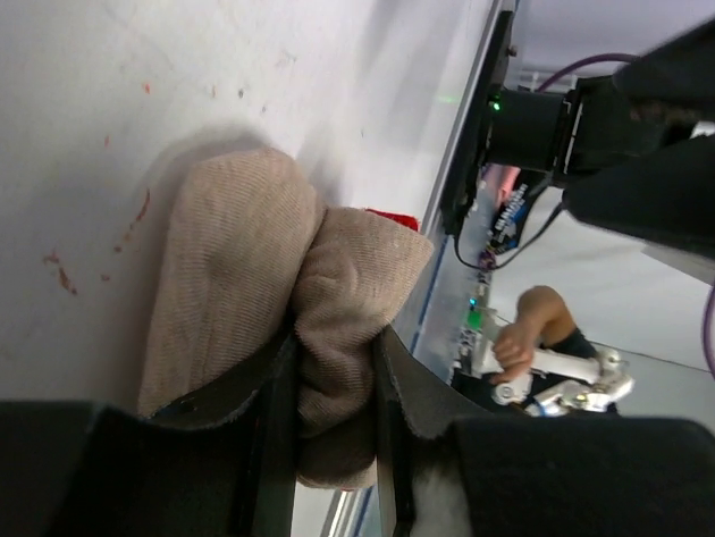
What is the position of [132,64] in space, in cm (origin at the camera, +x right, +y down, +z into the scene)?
(-3.8, -3.4, 7.4)

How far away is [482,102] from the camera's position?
1.169 feet

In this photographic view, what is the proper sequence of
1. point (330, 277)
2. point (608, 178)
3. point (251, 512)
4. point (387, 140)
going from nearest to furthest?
1. point (251, 512)
2. point (330, 277)
3. point (608, 178)
4. point (387, 140)

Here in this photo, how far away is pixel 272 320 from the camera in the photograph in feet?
0.370

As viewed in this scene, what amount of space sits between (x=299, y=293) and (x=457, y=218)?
268 millimetres

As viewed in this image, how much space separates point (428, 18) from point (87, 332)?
0.671 ft

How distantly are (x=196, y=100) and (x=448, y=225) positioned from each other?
292mm

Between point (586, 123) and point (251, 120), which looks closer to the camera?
point (251, 120)

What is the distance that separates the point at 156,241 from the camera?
0.290 feet

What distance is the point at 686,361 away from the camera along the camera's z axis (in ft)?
4.602

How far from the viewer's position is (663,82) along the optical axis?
10.4 cm

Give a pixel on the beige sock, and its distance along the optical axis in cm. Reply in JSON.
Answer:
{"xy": [234, 270], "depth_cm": 9.8}

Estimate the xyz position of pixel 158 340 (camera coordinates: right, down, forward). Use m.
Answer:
(-0.040, 0.014, 0.088)

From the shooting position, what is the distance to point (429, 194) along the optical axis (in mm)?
307

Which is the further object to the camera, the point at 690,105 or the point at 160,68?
the point at 690,105

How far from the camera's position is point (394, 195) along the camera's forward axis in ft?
0.754

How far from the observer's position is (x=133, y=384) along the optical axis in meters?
0.091

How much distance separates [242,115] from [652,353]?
5.508 feet
